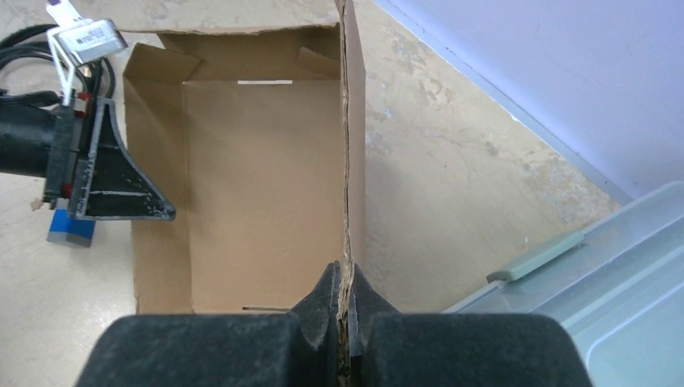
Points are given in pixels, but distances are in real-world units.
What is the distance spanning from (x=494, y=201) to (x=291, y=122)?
0.30 meters

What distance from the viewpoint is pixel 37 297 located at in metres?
0.40

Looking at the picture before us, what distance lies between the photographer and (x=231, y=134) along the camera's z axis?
14.76 inches

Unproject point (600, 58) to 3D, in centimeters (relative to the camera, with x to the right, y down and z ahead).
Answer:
(31.2, -17.3, 42.8)

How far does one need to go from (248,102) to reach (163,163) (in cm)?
11.0

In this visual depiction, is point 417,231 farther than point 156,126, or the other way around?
point 417,231

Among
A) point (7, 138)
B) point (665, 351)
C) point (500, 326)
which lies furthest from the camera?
point (7, 138)

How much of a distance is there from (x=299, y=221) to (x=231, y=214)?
0.08 meters

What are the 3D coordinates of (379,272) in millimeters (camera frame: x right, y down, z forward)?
(39, 94, 440)

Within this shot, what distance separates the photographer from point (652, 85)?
1.334ft

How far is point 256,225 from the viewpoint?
381 millimetres

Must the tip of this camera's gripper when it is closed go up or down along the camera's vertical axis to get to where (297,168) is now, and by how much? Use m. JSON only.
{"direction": "up", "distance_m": 0.058}

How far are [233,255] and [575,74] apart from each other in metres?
0.49

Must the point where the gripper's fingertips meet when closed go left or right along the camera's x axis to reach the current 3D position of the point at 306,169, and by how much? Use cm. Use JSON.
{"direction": "left", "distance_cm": 4.2}

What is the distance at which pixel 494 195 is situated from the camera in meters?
0.49

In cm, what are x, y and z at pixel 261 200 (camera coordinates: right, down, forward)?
(-9.4, 0.2, 38.0)

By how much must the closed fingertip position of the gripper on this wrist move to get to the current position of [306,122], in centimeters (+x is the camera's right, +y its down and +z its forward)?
(-4.1, -10.4, 21.0)

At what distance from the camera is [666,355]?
0.23m

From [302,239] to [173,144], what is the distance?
0.563 ft

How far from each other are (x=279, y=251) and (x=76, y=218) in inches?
7.17

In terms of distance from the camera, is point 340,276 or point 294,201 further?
point 294,201

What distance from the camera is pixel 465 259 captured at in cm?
45.6

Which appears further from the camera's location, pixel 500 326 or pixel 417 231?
pixel 417 231

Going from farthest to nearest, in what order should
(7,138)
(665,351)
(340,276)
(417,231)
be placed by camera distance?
(417,231), (7,138), (665,351), (340,276)

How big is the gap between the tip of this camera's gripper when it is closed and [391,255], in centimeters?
31.0

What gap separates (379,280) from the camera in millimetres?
438

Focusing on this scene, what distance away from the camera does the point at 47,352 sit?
38.0cm
